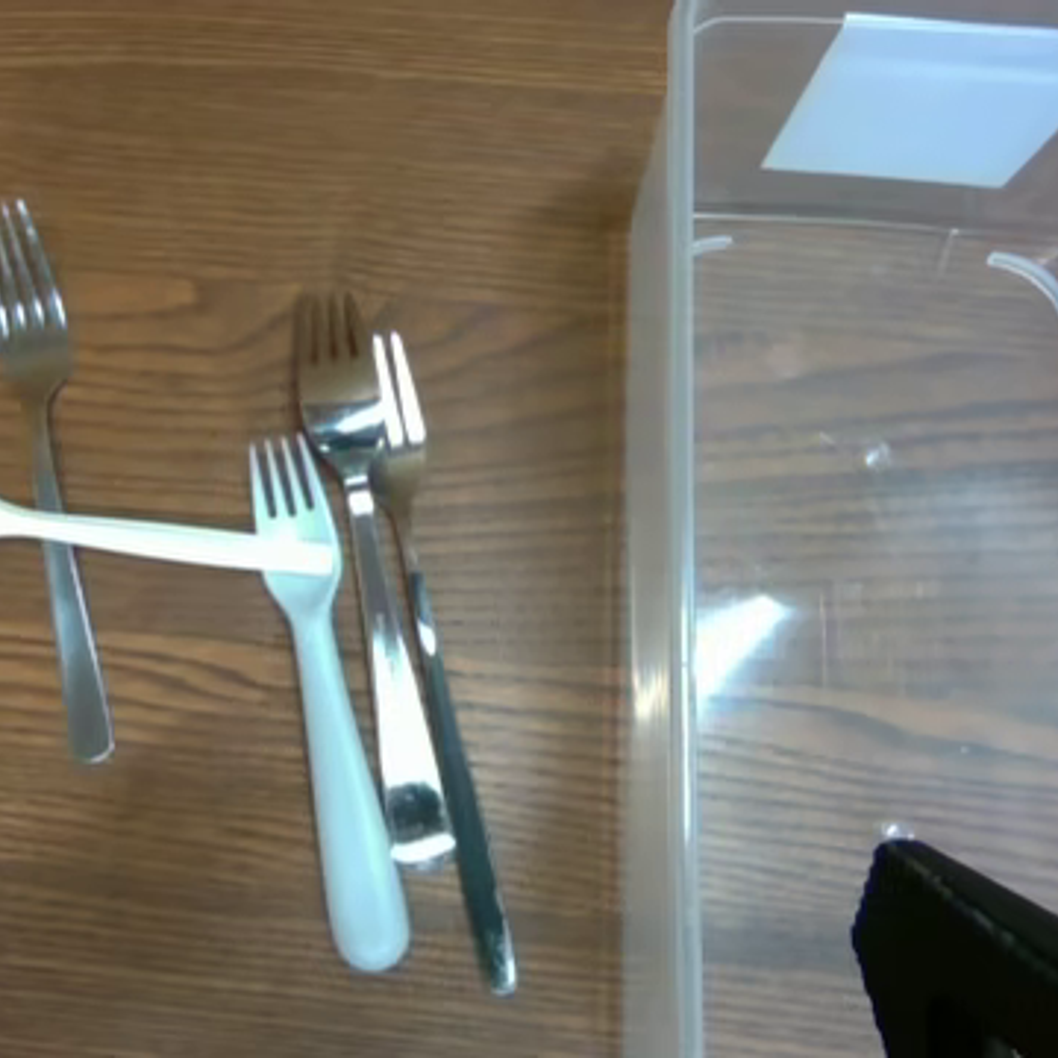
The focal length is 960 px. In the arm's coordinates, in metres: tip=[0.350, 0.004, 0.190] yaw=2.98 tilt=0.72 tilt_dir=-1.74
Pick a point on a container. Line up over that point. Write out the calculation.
Container: pixel (980, 248)
Where the gripper would land: (390, 814)
Gap right in the image ≈ 0.205 m
Gap up in the image ≈ 0.191 m
Image right, in the arm's axes = (cos(yaw), sin(yaw)) = (cos(2.98), sin(2.98)) = (-0.987, 0.161)
Image up, in the arm's axes = (-sin(yaw), cos(yaw)) = (-0.161, -0.987)
Move = gap right · image right + gap up · image up = 0.205 · (-0.987, 0.161) + 0.191 · (-0.161, -0.987) = (-0.233, -0.156) m
Target = tip + move = (0.350, 0.004) + (-0.233, -0.156) = (0.117, -0.152) m
Length of the move = √((-0.233)² + (-0.156)²) = 0.280 m
Lined up already (within 0.02 m)? 0.280 ≥ 0.02, so no
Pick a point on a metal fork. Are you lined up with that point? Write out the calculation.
Metal fork: pixel (342, 401)
Where the gripper would land: (390, 814)
Gap right in the image ≈ -0.017 m
Gap up in the image ≈ 0.128 m
Image right, in the arm's axes = (cos(yaw), sin(yaw)) = (cos(2.98), sin(2.98)) = (-0.987, 0.161)
Image up, in the arm's axes = (-sin(yaw), cos(yaw)) = (-0.161, -0.987)
Move = gap right · image right + gap up · image up = -0.017 · (-0.987, 0.161) + 0.128 · (-0.161, -0.987) = (-0.004, -0.129) m
Target = tip + move = (0.350, 0.004) + (-0.004, -0.129) = (0.346, -0.125) m
Length of the move = √((-0.004)² + (-0.129)²) = 0.129 m
Lined up (within 0.02 m)? 0.129 ≥ 0.02, so no
